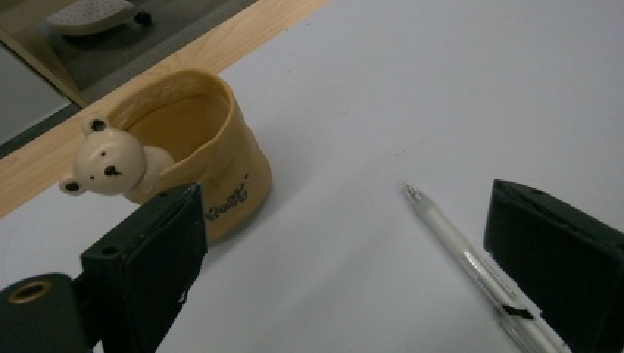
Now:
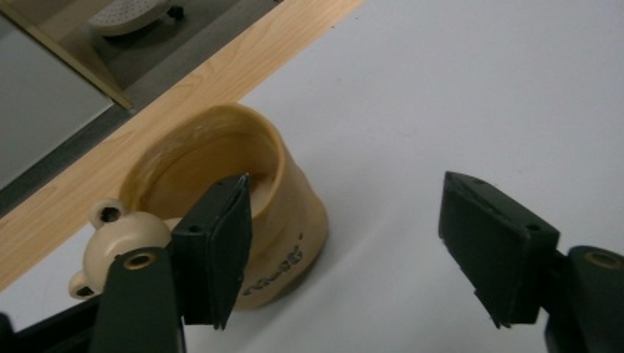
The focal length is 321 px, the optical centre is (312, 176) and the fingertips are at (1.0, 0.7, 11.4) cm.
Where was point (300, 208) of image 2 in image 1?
[246, 150]
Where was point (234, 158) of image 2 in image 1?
[194, 120]
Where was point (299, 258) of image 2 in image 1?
[245, 197]
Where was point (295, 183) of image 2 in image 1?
[242, 130]
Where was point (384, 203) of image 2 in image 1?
[319, 163]
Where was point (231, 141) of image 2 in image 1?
[193, 104]
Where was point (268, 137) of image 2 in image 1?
[224, 96]
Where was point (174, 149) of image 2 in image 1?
[145, 103]
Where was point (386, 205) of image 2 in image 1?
[320, 164]
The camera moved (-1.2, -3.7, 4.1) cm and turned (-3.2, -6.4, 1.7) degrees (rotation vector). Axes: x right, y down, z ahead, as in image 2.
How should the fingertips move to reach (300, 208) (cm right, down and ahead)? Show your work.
Same point in image 1: (246, 150)
Lens distortion: small
Corrected for the turn = (246, 150) rotated by (3.2, 6.4, -1.7) degrees = (281, 134)
Shift in y = 134 - 208 = -74 px
Pixels from centre = 134 - 176 = -42 px
Depth = (focal length × move down - pixels from centre × move ahead) / shift = (321 × (-3.7) - (-42) × 4.1) / (-74) = (-1187.7 - (-172.2)) / (-74) = -1015.5 / (-74) = 13.7 cm
Right of the camera = (x - centre x) × depth / focal length = (300 - 312) × 13.7 / 321 = -0.5 cm
Down from the camera = (y - centre y) × depth / focal length = (208 - 176) × 13.7 / 321 = 1.4 cm
Offset = (right, down, depth) - fingertips = (-0.5, 1.4, 13.7) - (1.0, 0.7, 11.4) = (-1.5, 0.7, 2.3) cm
Between the fingers? no
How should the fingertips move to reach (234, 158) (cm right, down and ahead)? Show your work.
Same point in image 1: (194, 120)
Lens distortion: small
Corrected for the turn = (194, 120) rotated by (3.2, 6.4, -1.7) degrees = (230, 106)
Shift in y = 106 - 158 = -52 px
Pixels from centre = 106 - 176 = -70 px
Depth = (focal length × move down - pixels from centre × move ahead) / shift = (321 × (-3.7) - (-70) × 4.1) / (-52) = (-1187.7 - (-287)) / (-52) = -900.7 / (-52) = 17.3 cm
Right of the camera = (x - centre x) × depth / focal length = (234 - 312) × 17.3 / 321 = -4.2 cm
Down from the camera = (y - centre y) × depth / focal length = (158 - 176) × 17.3 / 321 = -1.0 cm
Offset = (right, down, depth) - fingertips = (-4.2, -1.0, 17.3) - (1.0, 0.7, 11.4) = (-5.2, -1.7, 5.9) cm
Between the fingers? no
